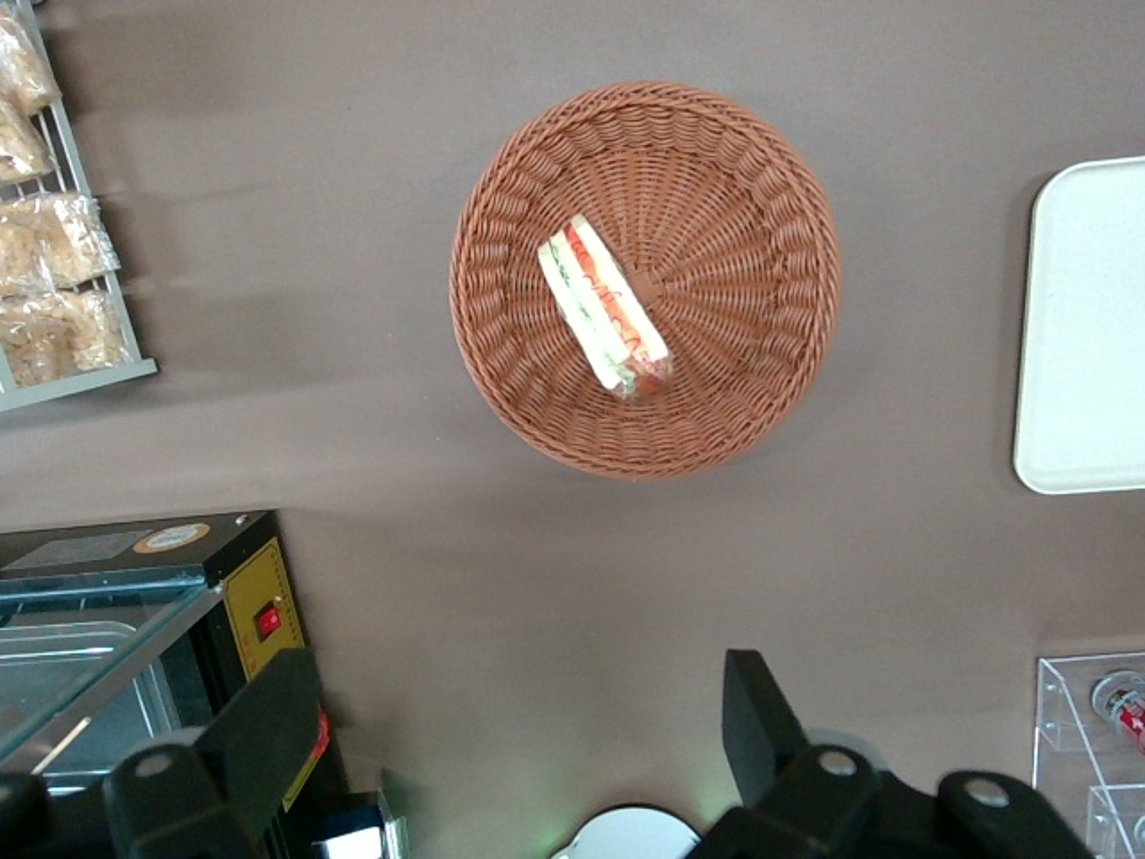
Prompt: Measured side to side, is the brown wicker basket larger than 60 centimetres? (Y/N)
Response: N.

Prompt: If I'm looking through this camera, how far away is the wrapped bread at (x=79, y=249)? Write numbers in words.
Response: Fifty-five centimetres.

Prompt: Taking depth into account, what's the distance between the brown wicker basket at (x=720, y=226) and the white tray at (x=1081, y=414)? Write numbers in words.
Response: Thirty-four centimetres.

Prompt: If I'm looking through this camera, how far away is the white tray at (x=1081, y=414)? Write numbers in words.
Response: Fifty-seven centimetres.

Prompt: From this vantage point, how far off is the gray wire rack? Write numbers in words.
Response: Fifty-five centimetres.

